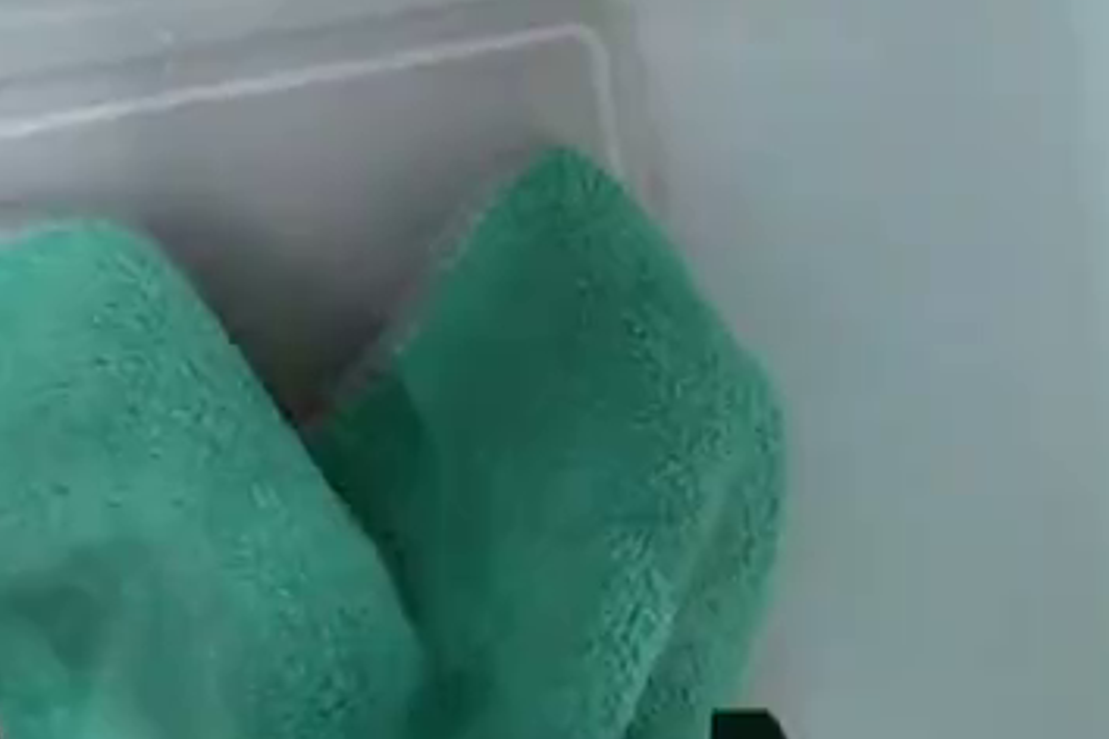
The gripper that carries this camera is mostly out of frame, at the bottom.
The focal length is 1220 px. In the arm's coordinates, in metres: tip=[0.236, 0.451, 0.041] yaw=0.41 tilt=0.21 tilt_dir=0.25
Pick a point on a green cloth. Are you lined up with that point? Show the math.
Green cloth: pixel (339, 574)
Going straight down, the gripper lands at: (367, 723)
Error right in the image ≈ -0.004 m
Error up in the image ≈ 0.021 m
Image right, in the arm's axes = (cos(yaw), sin(yaw)) = (cos(0.41), sin(0.41)) = (0.917, 0.399)
Image up, in the arm's axes = (-sin(yaw), cos(yaw)) = (-0.399, 0.917)
Move = error right * image right + error up * image up = -0.004 * (0.917, 0.399) + 0.021 * (-0.399, 0.917) = (-0.012, 0.018) m
Goal = tip + move = (0.236, 0.451) + (-0.012, 0.018) = (0.224, 0.469) m
Distance to move = sqrt((-0.012)^2 + 0.018^2) = 0.022 m
Lined up (within 0.02 m)? 0.022 >= 0.02, so no
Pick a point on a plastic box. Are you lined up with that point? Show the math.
Plastic box: pixel (1054, 327)
Going straight down, the gripper lands at: (367, 723)
Error right in the image ≈ 0.130 m
Error up in the image ≈ 0.039 m
Image right, in the arm's axes = (cos(yaw), sin(yaw)) = (cos(0.41), sin(0.41)) = (0.917, 0.399)
Image up, in the arm's axes = (-sin(yaw), cos(yaw)) = (-0.399, 0.917)
Move = error right * image right + error up * image up = 0.130 * (0.917, 0.399) + 0.039 * (-0.399, 0.917) = (0.104, 0.088) m
Goal = tip + move = (0.236, 0.451) + (0.104, 0.088) = (0.340, 0.539) m
Distance to move = sqrt(0.104^2 + 0.088^2) = 0.136 m
Lined up (within 0.02 m)? 0.136 >= 0.02, so no
